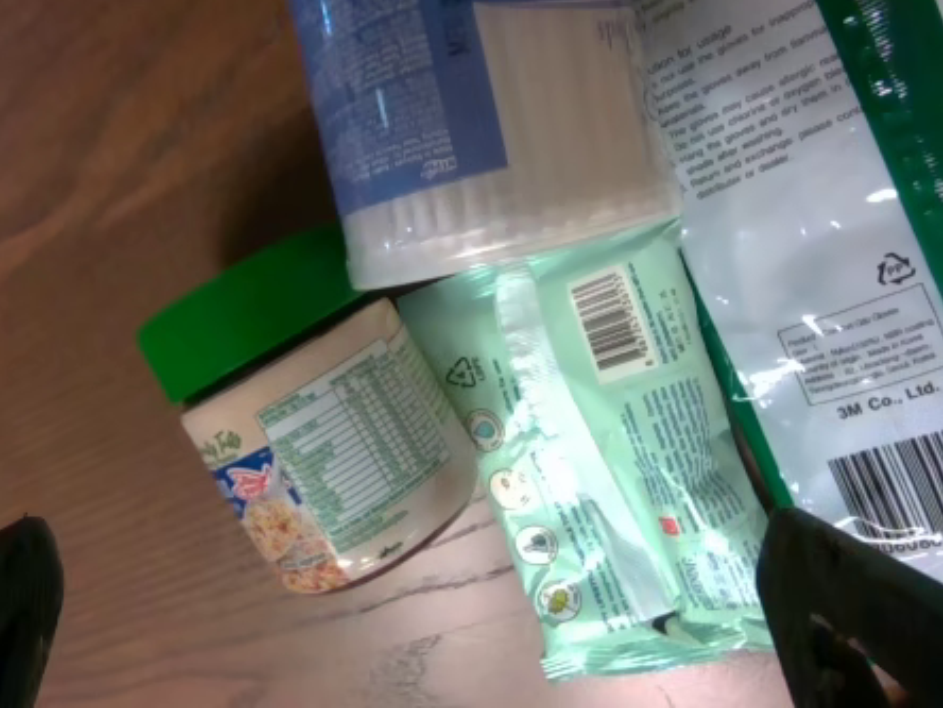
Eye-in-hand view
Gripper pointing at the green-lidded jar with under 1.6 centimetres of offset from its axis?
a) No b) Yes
a) No
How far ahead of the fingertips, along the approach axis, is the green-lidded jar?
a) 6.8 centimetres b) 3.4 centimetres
a) 6.8 centimetres
